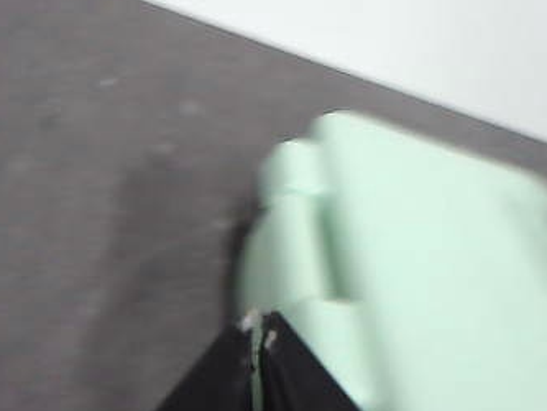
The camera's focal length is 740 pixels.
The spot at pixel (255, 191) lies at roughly 50.6 cm from the camera.
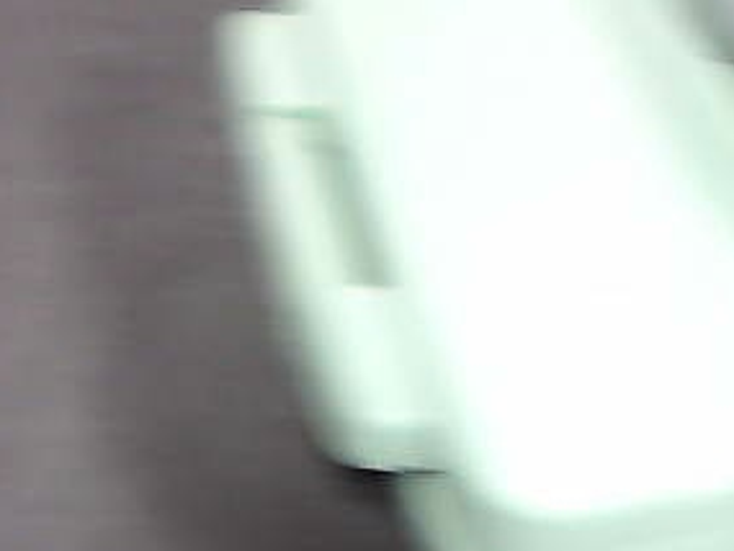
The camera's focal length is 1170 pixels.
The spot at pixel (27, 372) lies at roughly 42.0 cm from the camera.
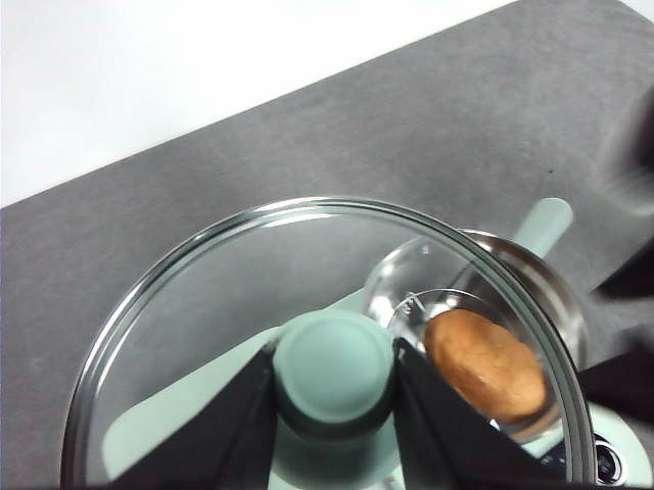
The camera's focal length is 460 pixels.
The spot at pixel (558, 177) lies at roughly 56.9 cm from the camera.
